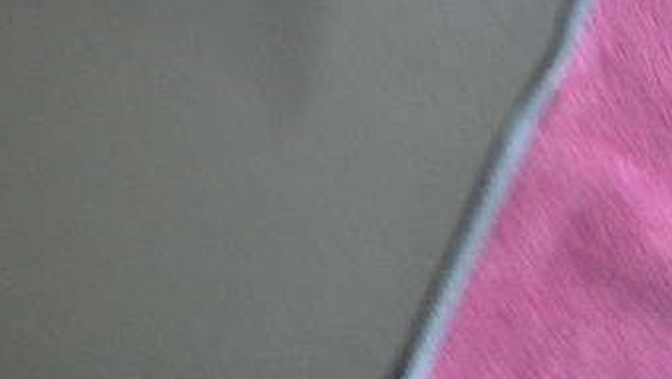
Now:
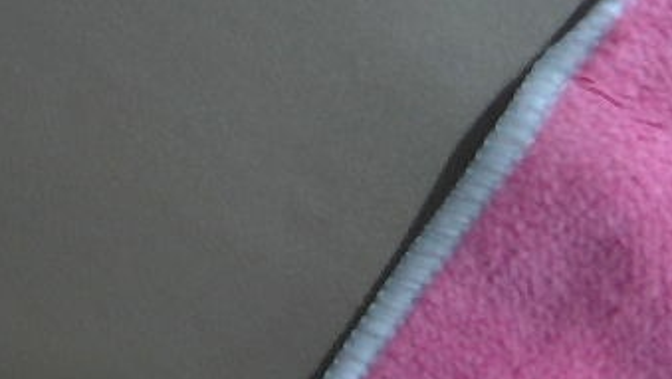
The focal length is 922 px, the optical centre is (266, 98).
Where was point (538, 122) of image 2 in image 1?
[520, 154]
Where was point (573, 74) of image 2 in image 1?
[538, 124]
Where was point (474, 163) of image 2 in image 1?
[487, 185]
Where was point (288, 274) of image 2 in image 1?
[390, 276]
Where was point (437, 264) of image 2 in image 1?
[477, 253]
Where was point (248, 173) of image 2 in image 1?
[354, 223]
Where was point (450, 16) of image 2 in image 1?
[457, 104]
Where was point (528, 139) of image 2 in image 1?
[516, 166]
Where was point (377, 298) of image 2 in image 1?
[445, 278]
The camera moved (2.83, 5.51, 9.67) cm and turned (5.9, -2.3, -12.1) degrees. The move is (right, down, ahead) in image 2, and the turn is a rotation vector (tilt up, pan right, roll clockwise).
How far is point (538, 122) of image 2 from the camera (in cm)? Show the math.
In image 1: (520, 154)
Lens distortion: small
With the camera's turn undone = (520, 154) rotated by (-5.9, 2.3, 12.1) degrees = (536, 308)
Parallax in y = 308 − 122 = 186 px
Pixels from centre = 308 − 98 = 210 px
Depth = (focal length × move down − pixels from centre × move ahead) / parallax = (922 × 5.51 − 210 × 9.67) / 186 = (5080.22 − 2030.7) / 186 = 3049.52 / 186 = 16.4 cm
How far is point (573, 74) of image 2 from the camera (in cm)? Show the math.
In image 1: (538, 124)
Lens distortion: small
With the camera's turn undone = (538, 124) rotated by (-5.9, 2.3, 12.1) degrees = (560, 282)
Parallax in y = 282 − 74 = 208 px
Pixels from centre = 282 − 98 = 184 px
Depth = (focal length × move down − pixels from centre × move ahead) / parallax = (922 × 5.51 − 184 × 9.67) / 208 = (5080.22 − 1779.28) / 208 = 3300.94 / 208 = 15.9 cm
